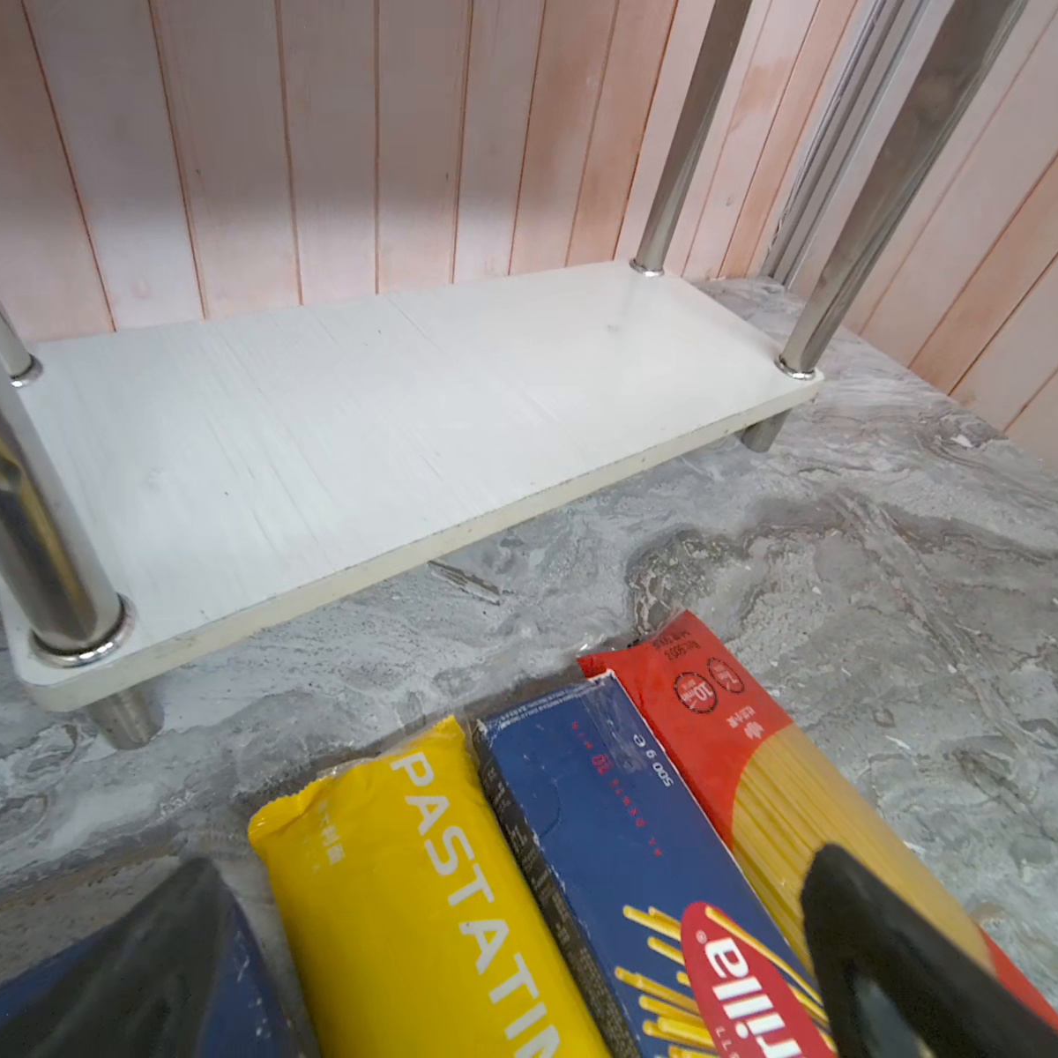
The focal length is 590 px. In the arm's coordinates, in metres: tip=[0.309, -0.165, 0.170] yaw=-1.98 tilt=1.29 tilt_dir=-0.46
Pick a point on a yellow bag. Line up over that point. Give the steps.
Yellow bag: pixel (427, 953)
Going straight down, the gripper lands at: (449, 1041)
Offset right in the image ≈ -0.009 m
Offset up in the image ≈ 0.021 m
Image right, in the arm's axes = (cos(yaw), sin(yaw)) = (cos(-1.98), sin(-1.98)) = (-0.398, -0.917)
Image up, in the arm's axes = (-sin(yaw), cos(yaw)) = (0.917, -0.398)
Move = offset right * image right + offset up * image up = -0.009 * (-0.398, -0.917) + 0.021 * (0.917, -0.398) = (0.023, 0.000) m
Target = tip + move = (0.309, -0.165) + (0.023, 0.000) = (0.332, -0.165) m
Distance to move = sqrt(0.023^2 + 0.000^2) = 0.023 m
Lined up before the move (within 0.02 m)? 0.023 >= 0.02, so no
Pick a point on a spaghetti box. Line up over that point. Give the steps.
Spaghetti box: pixel (691, 982)
Going straight down, the gripper lands at: (449, 1041)
Offset right in the image ≈ 0.076 m
Offset up in the image ≈ 0.013 m
Image right, in the arm's axes = (cos(yaw), sin(yaw)) = (cos(-1.98), sin(-1.98)) = (-0.398, -0.917)
Image up, in the arm's axes = (-sin(yaw), cos(yaw)) = (0.917, -0.398)
Move = offset right * image right + offset up * image up = 0.076 * (-0.398, -0.917) + 0.013 * (0.917, -0.398) = (-0.018, -0.075) m
Target = tip + move = (0.309, -0.165) + (-0.018, -0.075) = (0.291, -0.240) m
Distance to move = sqrt((-0.018)^2 + (-0.075)^2) = 0.077 m
Lined up before the move (within 0.02 m)? 0.077 >= 0.02, so no
